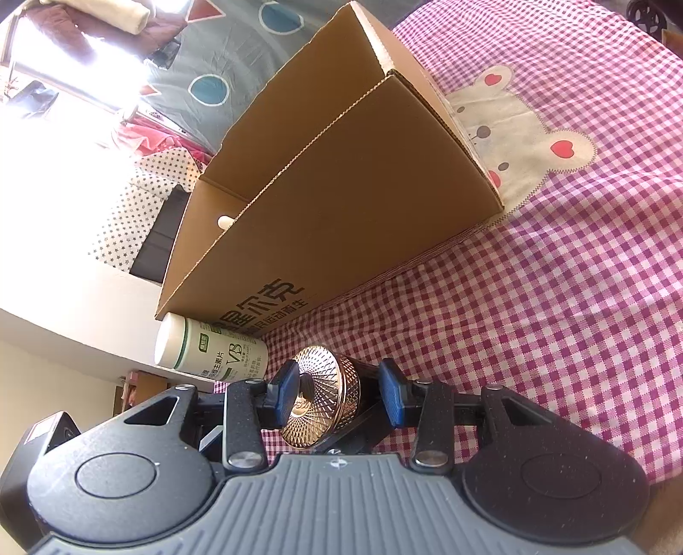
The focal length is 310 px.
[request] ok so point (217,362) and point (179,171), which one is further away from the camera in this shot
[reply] point (179,171)
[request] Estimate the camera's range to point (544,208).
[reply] 5.8 inches
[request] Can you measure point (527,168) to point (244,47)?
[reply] 61.2 inches
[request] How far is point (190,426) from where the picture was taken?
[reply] 2.7 inches
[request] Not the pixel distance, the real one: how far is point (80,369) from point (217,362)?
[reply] 52.0 inches
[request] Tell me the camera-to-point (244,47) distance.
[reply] 44.7 inches
